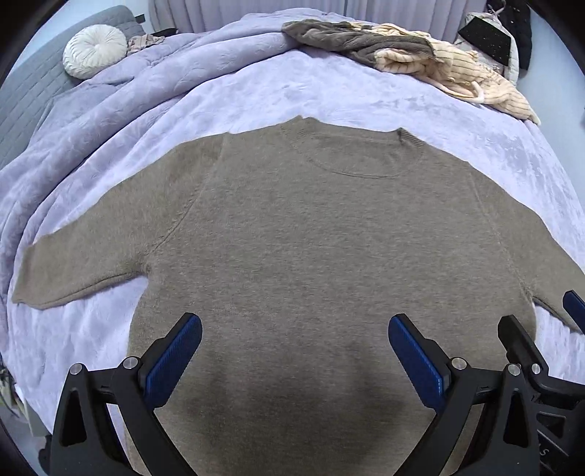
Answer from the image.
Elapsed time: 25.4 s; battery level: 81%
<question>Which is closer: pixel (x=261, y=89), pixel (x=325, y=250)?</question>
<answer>Pixel (x=325, y=250)</answer>
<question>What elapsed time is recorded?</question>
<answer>The recorded elapsed time is 25.4 s.</answer>
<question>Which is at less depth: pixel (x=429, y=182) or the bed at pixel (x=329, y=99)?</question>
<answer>Pixel (x=429, y=182)</answer>
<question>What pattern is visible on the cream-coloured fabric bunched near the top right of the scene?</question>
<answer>Thin dark stripes</answer>
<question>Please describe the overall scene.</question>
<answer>A long-sleeved garment is spread out on a bed covered with pale lavender bedding. Other bunched fabrics and a round white cushion lie towards the far side. Black gripper parts with blue pads are visible in the foreground.</answer>
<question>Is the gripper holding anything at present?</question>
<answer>No, the visible gripper jaws are open and are not holding anything.</answer>
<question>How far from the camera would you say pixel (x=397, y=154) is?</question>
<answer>Around 238 millimetres</answer>
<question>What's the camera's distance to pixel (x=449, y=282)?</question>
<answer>Around 173 millimetres</answer>
